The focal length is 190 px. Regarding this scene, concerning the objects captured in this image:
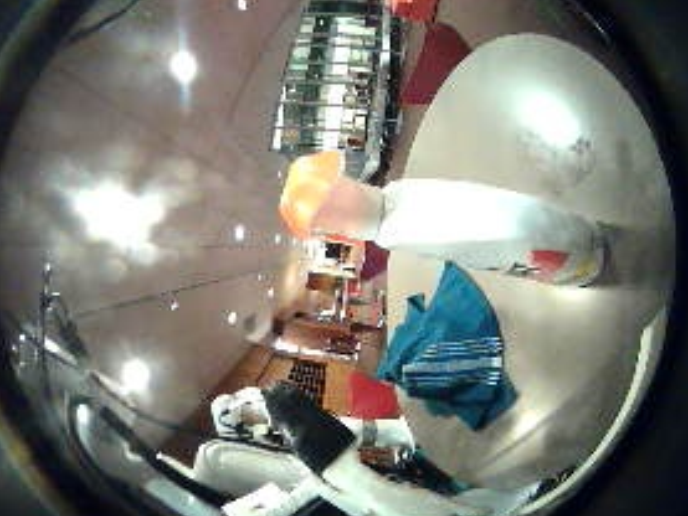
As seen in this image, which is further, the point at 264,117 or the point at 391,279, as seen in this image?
the point at 264,117

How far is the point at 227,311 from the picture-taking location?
2.956 metres

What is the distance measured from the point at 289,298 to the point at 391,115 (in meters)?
5.985

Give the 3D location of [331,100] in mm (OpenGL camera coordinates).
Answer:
(-298, 4196, -4054)

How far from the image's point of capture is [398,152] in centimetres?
345.1

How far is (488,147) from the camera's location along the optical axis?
251 millimetres

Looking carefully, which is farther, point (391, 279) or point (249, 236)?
point (249, 236)

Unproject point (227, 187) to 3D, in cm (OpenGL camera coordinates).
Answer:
(-189.6, 113.7, -263.1)

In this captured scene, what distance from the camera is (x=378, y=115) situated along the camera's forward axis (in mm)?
3720

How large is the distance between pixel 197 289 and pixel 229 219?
1.258 meters

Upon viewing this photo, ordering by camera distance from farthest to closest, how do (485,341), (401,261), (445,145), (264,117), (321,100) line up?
(321,100)
(264,117)
(401,261)
(445,145)
(485,341)

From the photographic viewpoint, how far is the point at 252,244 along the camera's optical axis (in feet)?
11.877

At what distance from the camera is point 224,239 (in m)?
2.755

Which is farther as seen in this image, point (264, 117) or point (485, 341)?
point (264, 117)

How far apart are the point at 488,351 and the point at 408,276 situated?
0.422 metres

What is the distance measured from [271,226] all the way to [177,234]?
2.649 metres

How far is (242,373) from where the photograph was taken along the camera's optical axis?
10.447ft

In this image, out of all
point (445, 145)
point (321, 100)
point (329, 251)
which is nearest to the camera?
point (445, 145)

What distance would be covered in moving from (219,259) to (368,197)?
128.68 inches

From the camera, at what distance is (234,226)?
2995 mm

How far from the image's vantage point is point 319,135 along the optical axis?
4.504 m

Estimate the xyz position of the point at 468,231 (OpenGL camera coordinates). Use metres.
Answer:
(0.058, 0.011, -0.079)

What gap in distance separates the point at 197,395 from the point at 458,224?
147.93 inches
